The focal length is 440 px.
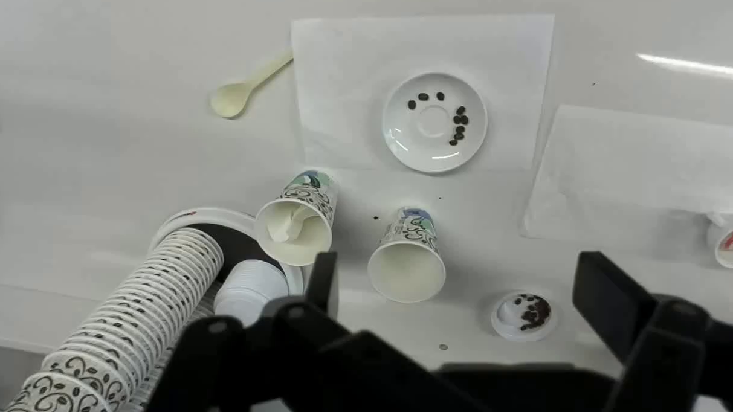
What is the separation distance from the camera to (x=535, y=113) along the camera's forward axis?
0.504 metres

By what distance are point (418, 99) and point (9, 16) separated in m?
0.498

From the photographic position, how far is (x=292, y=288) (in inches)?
25.75

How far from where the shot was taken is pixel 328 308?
12.9 centimetres

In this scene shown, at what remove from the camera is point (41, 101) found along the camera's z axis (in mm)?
594

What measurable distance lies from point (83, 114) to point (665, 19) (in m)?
0.691

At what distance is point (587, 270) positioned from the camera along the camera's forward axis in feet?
0.487

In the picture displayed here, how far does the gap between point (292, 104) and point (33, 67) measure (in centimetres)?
33.5

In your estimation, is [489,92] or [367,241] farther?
[367,241]

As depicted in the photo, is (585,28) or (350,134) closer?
(585,28)

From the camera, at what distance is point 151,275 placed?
54.7cm

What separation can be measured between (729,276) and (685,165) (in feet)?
0.603

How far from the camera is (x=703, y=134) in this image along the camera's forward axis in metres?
0.487

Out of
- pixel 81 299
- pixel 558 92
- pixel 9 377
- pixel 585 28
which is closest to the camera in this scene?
pixel 585 28

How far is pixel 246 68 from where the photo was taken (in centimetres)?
52.9

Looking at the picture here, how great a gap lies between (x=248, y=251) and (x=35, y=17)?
0.378 m

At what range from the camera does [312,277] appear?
0.135 metres

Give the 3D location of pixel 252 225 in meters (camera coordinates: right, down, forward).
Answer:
(-0.158, 0.027, 0.617)

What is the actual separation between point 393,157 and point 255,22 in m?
0.221

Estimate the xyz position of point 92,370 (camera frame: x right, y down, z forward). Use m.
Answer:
(-0.260, 0.156, 0.423)

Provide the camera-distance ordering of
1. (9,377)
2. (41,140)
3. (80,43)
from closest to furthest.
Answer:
(80,43) < (41,140) < (9,377)

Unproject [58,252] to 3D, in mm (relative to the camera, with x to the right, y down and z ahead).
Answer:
(-501, 77, 729)

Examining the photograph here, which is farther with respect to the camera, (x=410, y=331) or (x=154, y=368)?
(x=410, y=331)
